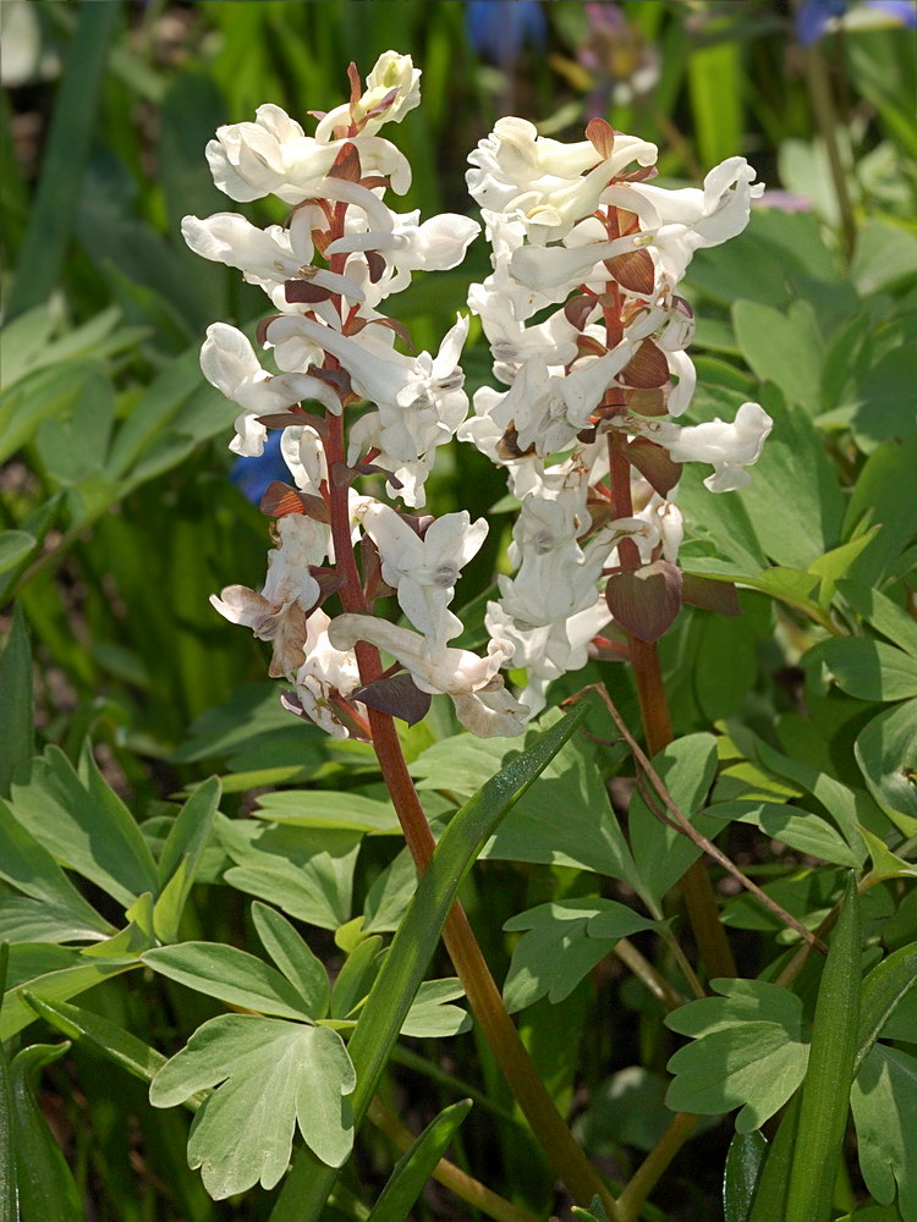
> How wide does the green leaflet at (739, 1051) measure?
The green leaflet at (739, 1051): about 1.7 cm.
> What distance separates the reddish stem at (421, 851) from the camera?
The depth is 23.7 cm.
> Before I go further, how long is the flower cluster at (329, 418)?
around 6.9 cm
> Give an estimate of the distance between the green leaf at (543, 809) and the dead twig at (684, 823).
Around 1.8 cm, point to point.
